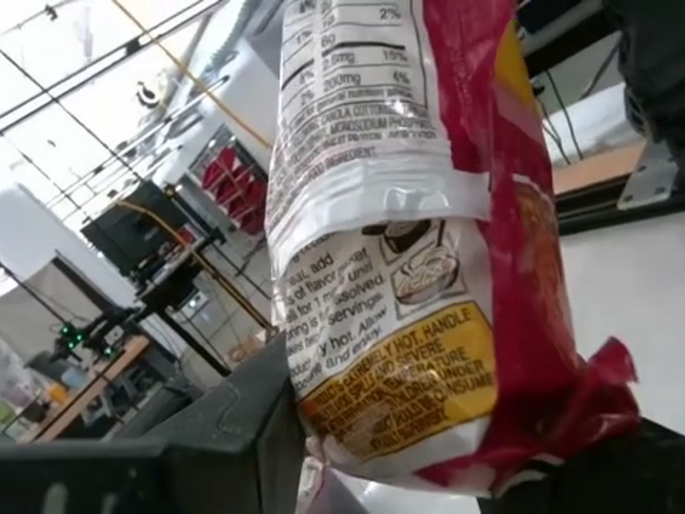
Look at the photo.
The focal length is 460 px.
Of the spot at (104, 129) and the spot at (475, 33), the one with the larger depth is the spot at (104, 129).
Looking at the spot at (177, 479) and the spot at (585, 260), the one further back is the spot at (585, 260).
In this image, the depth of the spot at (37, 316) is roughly 122.5 in.
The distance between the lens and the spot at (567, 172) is 25.4 in.
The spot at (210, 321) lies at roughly 145.2 in from the camera.
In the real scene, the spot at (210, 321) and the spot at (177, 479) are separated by 150.9 in, point to point.
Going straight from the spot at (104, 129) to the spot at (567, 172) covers 178.2 in.
